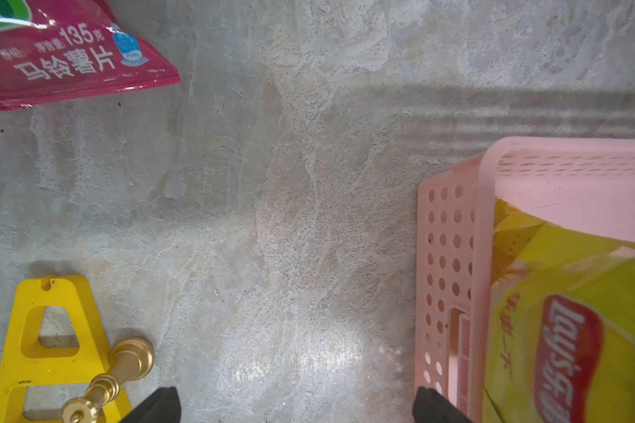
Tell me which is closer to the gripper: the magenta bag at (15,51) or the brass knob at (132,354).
The brass knob.

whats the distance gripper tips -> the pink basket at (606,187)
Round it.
Around 34 cm.

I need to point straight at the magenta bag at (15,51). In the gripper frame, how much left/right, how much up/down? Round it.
13 cm to the left; 11 cm up.

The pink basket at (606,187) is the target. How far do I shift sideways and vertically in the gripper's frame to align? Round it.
28 cm to the right; 2 cm up.

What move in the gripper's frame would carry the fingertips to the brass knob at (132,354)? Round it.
12 cm to the left; 6 cm down; 8 cm forward.

